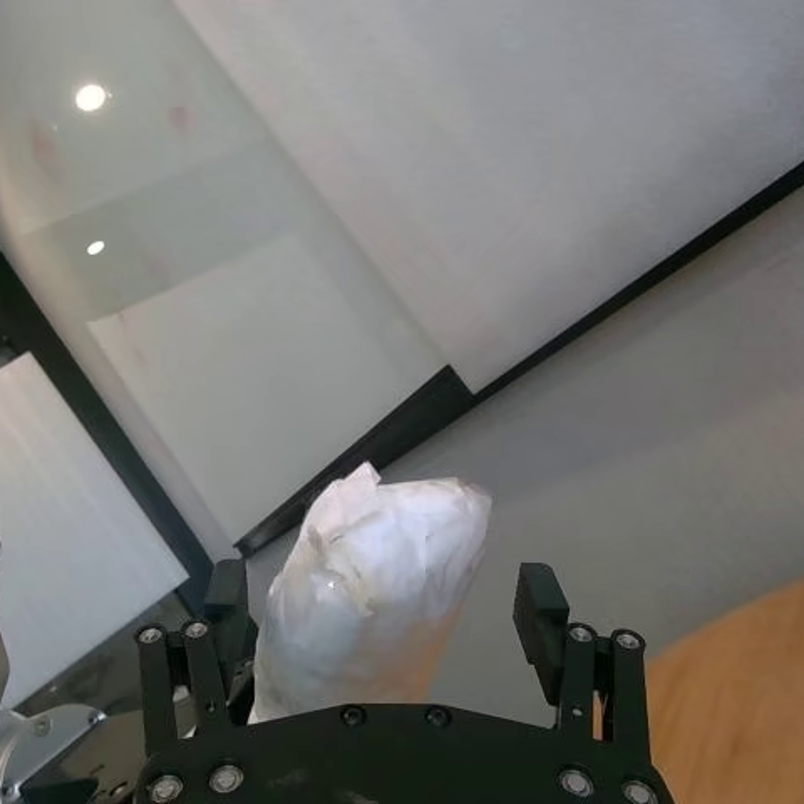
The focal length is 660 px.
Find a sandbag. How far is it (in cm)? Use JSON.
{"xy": [374, 572], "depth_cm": 14.0}
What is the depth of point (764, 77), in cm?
36.9
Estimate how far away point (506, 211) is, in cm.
55.5
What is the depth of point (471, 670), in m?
1.132
